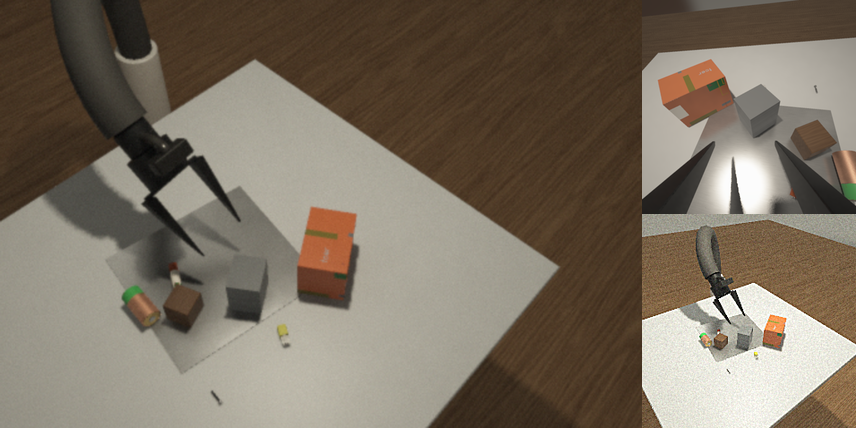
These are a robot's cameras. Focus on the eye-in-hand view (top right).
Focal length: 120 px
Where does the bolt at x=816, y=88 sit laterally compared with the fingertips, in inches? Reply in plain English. Seen from the wrist camera, the bolt at x=816, y=88 is offset from the fingertips by 7.1 in right.
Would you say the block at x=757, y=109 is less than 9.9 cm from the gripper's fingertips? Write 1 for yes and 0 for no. 1
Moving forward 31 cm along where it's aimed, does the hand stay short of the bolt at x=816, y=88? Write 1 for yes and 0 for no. 0
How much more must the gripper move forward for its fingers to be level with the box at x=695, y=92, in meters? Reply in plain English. The box at x=695, y=92 lies ahead of the gripper tips, along the gripper axis, by 0.072 m.
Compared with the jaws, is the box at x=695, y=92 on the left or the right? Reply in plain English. In the photo, the box at x=695, y=92 is found to the left of the gripper.
